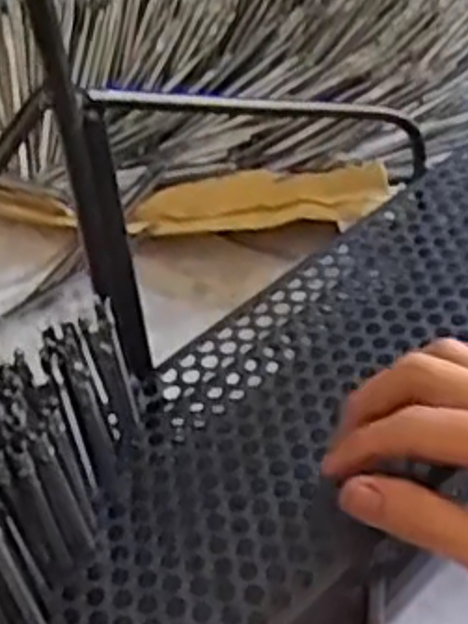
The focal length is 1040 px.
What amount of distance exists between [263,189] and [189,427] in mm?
220

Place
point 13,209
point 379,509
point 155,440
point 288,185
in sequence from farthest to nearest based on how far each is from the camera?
point 13,209
point 288,185
point 155,440
point 379,509

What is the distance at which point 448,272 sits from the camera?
51.5cm

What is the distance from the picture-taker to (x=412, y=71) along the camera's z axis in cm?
71.5

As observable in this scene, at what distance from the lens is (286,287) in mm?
521

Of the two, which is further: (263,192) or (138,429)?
(263,192)

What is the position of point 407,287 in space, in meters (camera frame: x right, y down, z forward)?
(0.085, -0.012, 0.508)

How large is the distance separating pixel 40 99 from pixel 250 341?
0.173 metres

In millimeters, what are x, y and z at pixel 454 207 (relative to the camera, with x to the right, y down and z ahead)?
(118, -56, 551)

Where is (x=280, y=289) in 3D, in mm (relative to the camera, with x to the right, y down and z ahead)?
(23, -11, 520)

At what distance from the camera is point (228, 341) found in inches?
19.55

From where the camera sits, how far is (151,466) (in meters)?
0.446

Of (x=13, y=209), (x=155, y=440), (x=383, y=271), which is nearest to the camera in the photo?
(x=155, y=440)

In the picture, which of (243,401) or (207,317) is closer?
(243,401)

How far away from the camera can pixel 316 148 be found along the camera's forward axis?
2.243ft

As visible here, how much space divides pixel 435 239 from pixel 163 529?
0.707 feet

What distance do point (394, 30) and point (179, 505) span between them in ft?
1.404

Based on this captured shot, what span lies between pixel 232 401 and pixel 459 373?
0.111m

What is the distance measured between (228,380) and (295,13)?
34.5cm

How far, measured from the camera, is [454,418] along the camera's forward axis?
38.5 cm

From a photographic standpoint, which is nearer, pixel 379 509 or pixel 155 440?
pixel 379 509

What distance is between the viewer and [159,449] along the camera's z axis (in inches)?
17.82

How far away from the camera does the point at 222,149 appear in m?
0.699
